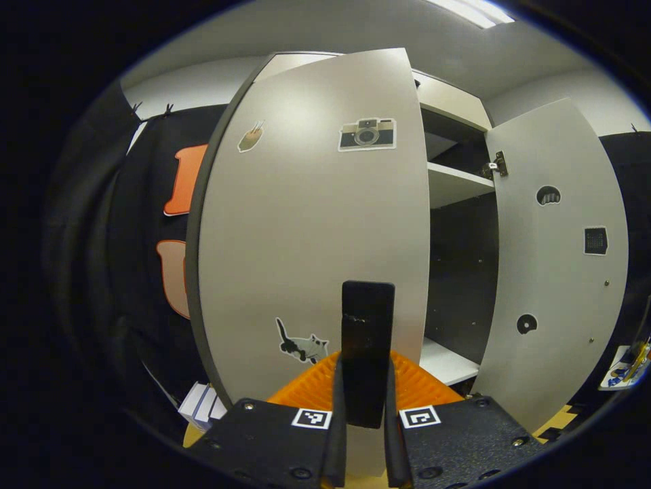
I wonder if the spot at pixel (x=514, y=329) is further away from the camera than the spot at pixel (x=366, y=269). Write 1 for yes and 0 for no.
1
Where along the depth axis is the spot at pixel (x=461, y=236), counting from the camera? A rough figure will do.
463 millimetres
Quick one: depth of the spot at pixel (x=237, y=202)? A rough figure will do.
219 millimetres
